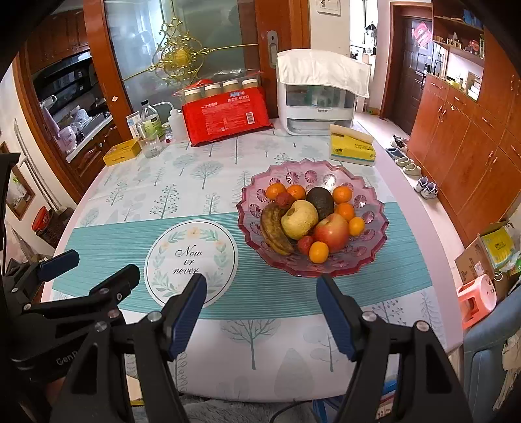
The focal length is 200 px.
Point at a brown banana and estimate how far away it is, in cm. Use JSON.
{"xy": [274, 228], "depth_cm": 32.5}
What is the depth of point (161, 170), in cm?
57.3
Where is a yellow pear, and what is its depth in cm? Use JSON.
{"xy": [300, 220], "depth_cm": 33.2}
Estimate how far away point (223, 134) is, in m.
0.619
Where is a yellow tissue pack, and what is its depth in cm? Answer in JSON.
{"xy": [352, 148], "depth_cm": 48.6}
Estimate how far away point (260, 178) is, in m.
0.402
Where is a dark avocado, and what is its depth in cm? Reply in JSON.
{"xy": [321, 202], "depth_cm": 36.7}
